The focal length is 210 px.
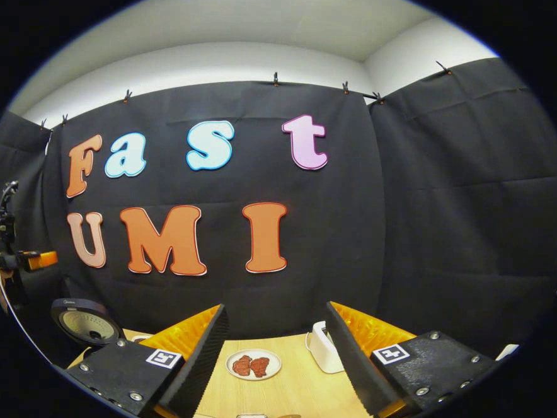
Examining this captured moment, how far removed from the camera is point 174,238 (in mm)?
687

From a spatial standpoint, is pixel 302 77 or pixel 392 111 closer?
pixel 392 111

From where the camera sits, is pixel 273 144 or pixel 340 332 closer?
pixel 340 332

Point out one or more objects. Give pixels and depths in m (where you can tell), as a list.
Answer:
- white toaster (322, 351): 0.476 m
- wooden table (302, 388)

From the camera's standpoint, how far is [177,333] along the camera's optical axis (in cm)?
8.6

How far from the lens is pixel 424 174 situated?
2.121 ft

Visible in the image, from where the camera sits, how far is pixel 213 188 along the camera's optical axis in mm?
719

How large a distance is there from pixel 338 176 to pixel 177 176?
0.65 m

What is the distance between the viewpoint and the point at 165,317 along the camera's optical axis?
67.6 cm

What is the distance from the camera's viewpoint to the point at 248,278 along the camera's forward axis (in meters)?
0.74

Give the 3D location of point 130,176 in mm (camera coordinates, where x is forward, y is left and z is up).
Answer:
(655, 609, 158)

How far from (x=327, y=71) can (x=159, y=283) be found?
182.5cm

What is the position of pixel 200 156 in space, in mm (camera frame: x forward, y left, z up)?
(712, 298, 234)

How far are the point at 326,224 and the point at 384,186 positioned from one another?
0.37 meters

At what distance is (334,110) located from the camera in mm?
830

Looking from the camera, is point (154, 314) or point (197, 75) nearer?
point (154, 314)

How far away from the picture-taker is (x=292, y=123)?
2.551 ft

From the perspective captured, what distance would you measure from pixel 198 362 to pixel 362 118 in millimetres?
1082
